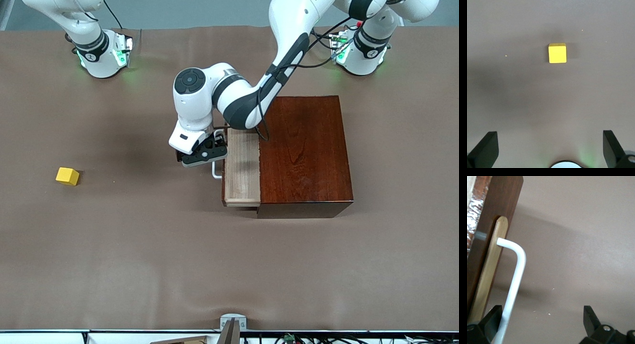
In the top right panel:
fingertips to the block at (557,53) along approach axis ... 352 mm
